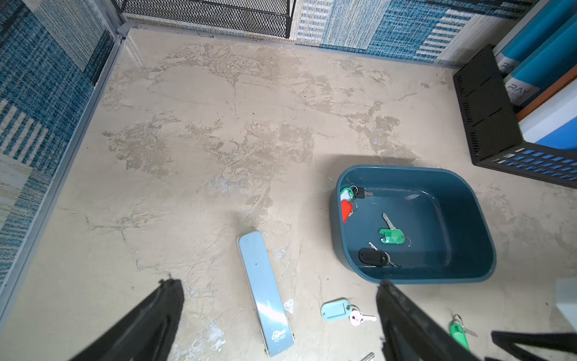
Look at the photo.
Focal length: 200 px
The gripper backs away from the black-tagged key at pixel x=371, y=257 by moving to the left.
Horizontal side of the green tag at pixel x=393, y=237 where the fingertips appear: left
